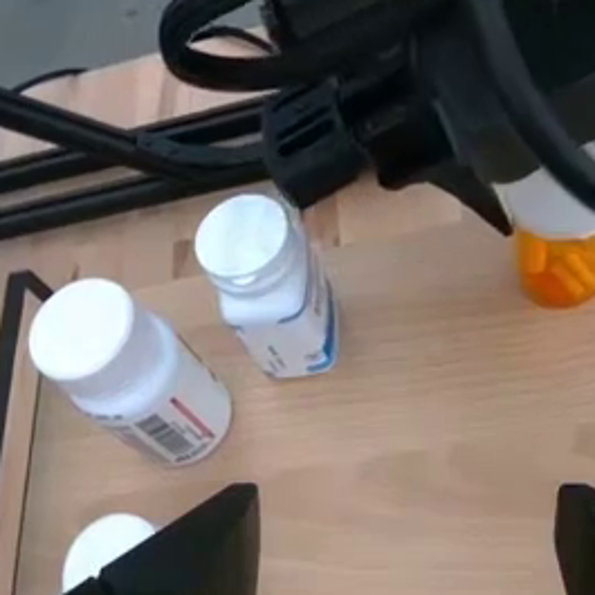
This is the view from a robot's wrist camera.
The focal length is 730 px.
Moving the orange medicine bottle near (560, 227) horizontally to reach the white bottle near (106, 349): right or left?
Answer: left
Is the white bottle near (106, 349) narrow enough for the fingers, given they open to 100 mm?
Answer: Yep.
Judging by the image, which way, down or up, should the white bottle near (106, 349) go to reach the orange medicine bottle near (560, 227)?
Answer: up
